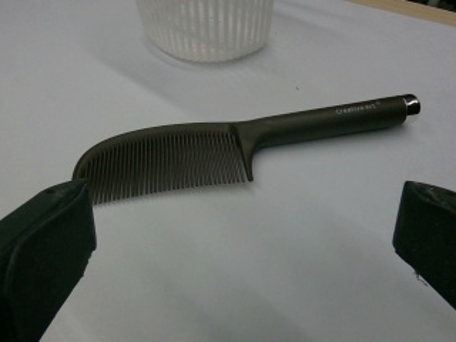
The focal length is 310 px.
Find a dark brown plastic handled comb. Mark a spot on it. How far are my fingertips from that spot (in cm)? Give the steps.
Where the fingertips would meet: pixel (242, 188), depth ≈ 11.2 cm
Dark brown plastic handled comb: pixel (164, 158), depth ≈ 18.9 cm
Ahead = object depth - fingertip depth = 18.9 - 11.2 = 7.7 cm
Right of the fingertips ≈ -4.1 cm
Down from the fingertips ≈ -1.4 cm
Straight-line distance = √(ahead² + right² + down²) = √(7.7² + (-4.1)² + (-1.4)²) = 8.8 cm
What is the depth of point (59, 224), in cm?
6.8
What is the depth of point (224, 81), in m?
0.247
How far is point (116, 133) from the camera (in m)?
0.215
